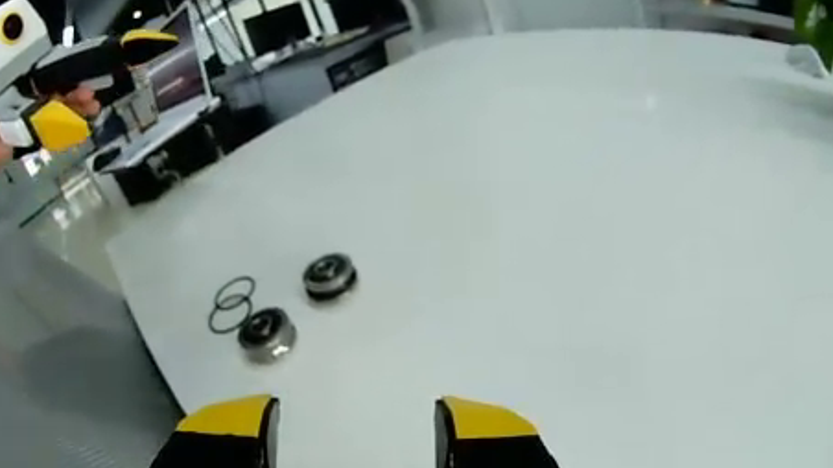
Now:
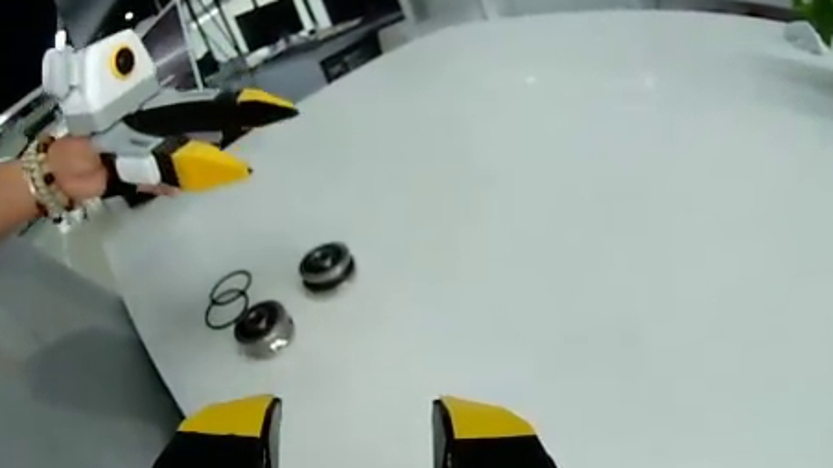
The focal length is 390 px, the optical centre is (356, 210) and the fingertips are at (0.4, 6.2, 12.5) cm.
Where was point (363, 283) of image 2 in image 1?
[365, 293]
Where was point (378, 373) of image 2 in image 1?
[378, 380]
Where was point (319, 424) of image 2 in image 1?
[321, 430]
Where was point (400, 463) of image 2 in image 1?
out of view
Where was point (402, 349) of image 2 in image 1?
[402, 358]
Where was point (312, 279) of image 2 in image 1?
[315, 288]
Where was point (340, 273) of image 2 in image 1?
[342, 283]
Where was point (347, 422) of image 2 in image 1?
[347, 427]
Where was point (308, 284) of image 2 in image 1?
[311, 293]
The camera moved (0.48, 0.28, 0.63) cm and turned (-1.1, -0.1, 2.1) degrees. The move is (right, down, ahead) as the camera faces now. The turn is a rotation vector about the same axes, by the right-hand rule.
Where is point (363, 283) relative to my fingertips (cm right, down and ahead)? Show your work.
Same point in image 1: (365, 293)
Lens distortion: small
With the camera's turn undone = (365, 293) rotated by (1.1, 0.1, -2.1) degrees = (369, 285)
Disparity in x = 369 - 363 = 6 px, too small to triangulate
Depth ≈ 28.2 cm
Right of the camera = (x - centre x) * depth / focal length = (363 - 356) * 28.2 / 390 = 0.5 cm
Down from the camera = (y - centre y) * depth / focal length = (283 - 210) * 28.2 / 390 = 5.3 cm
From the fingertips = (right, down, depth) - fingertips = (0.5, 5.3, 28.2) - (0.4, 6.2, 12.5) = (0.1, -0.9, 15.7) cm
Is that point where the fingertips would close? no
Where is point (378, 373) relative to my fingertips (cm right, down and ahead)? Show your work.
Same point in image 1: (378, 380)
Lens distortion: small
With the camera's turn undone = (378, 380) rotated by (1.1, 0.1, -2.1) degrees = (385, 370)
Disparity in x = 385 - 378 = 7 px, too small to triangulate
Depth ≈ 21.0 cm
Right of the camera ≈ 1.3 cm
Down from the camera ≈ 9.4 cm
From the fingertips = (right, down, depth) - fingertips = (1.3, 9.4, 21.0) - (0.4, 6.2, 12.5) = (0.9, 3.2, 8.5) cm
Is that point where the fingertips would close? no
